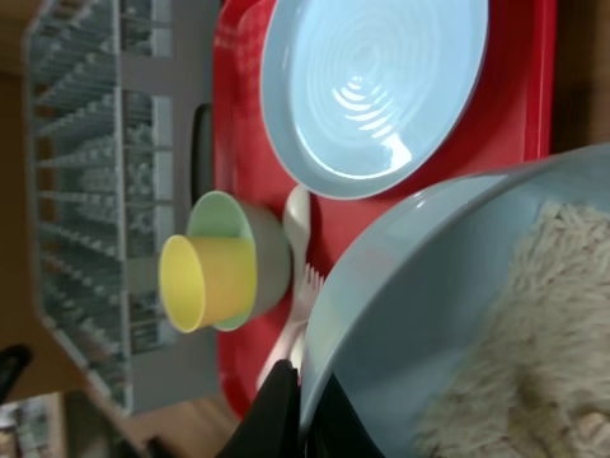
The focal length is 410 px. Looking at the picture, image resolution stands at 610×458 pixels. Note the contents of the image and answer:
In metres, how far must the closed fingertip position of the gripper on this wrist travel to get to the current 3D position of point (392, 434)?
0.043

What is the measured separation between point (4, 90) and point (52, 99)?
24.4cm

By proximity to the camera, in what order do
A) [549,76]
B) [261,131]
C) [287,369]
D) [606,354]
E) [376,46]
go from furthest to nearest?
[261,131] > [376,46] > [549,76] > [606,354] > [287,369]

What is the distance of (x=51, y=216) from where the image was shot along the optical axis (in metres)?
0.726

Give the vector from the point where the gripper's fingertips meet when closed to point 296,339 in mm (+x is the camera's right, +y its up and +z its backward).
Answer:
(-6, -56, -244)

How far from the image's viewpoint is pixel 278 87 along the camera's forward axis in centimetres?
33.3

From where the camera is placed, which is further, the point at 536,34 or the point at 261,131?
the point at 261,131

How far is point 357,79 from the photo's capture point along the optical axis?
0.283 meters

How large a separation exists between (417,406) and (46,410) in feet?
5.852

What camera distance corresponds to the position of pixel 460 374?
120 mm

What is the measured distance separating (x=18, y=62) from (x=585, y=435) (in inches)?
39.66

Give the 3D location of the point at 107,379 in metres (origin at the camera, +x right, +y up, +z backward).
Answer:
(-0.229, -0.174, -0.472)

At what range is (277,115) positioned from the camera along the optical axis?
0.333m

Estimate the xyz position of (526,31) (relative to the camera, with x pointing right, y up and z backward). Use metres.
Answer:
(0.111, 0.099, -0.205)

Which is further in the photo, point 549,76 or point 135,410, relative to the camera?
point 135,410

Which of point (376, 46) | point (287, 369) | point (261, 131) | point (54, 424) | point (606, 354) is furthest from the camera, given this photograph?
point (54, 424)

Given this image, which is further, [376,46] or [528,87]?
[376,46]

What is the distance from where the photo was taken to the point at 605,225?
100mm

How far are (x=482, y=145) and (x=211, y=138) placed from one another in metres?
0.276

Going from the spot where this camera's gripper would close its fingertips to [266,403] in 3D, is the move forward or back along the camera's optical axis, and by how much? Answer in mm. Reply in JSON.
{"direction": "back", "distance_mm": 24}

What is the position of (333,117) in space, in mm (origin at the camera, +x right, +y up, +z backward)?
(21, 81, -301)

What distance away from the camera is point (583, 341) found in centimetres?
10.7

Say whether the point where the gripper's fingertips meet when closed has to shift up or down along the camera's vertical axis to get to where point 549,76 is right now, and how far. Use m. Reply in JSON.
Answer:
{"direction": "up", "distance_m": 0.104}

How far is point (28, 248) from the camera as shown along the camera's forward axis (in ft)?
2.675

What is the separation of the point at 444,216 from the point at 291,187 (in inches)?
10.91

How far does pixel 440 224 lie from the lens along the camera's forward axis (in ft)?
0.239

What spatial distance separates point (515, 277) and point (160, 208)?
1.151 ft
